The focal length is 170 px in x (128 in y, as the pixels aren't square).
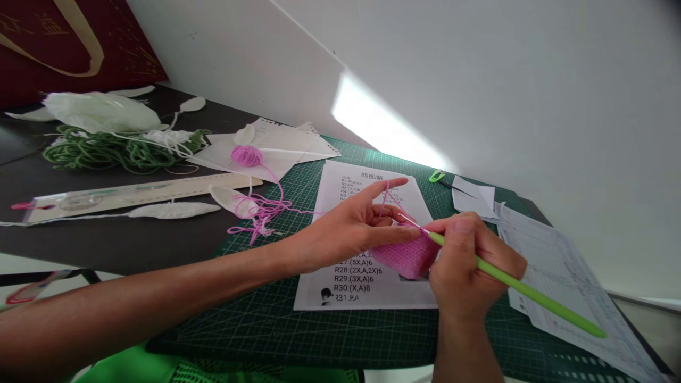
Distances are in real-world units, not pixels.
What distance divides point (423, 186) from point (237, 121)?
0.43 metres

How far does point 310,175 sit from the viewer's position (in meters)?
0.30

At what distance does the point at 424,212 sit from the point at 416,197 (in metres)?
0.04

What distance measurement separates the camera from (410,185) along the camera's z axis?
1.185 feet

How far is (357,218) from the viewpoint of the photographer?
13.8cm

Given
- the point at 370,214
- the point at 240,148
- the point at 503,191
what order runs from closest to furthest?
the point at 370,214, the point at 240,148, the point at 503,191

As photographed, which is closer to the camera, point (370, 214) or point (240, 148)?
point (370, 214)

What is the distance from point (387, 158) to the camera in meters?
0.42

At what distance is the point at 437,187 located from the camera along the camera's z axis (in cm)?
38.8

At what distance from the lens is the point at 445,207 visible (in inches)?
13.60

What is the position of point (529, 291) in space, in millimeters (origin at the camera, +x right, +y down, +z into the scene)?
(114, 86, 106)

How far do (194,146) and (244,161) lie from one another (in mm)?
78

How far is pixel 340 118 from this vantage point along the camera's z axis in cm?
39.5

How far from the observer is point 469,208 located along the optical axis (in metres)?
0.34

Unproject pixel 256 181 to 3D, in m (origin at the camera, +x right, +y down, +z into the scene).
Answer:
(-0.138, -0.013, 0.252)

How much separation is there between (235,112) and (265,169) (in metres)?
0.23

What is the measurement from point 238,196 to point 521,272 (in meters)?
0.29

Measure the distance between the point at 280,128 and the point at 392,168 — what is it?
276 mm

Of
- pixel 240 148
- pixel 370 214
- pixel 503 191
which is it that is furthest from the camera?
pixel 503 191

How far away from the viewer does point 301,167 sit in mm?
308

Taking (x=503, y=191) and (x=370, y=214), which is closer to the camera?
(x=370, y=214)

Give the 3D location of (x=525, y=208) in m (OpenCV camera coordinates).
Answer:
(0.452, 0.069, 0.431)
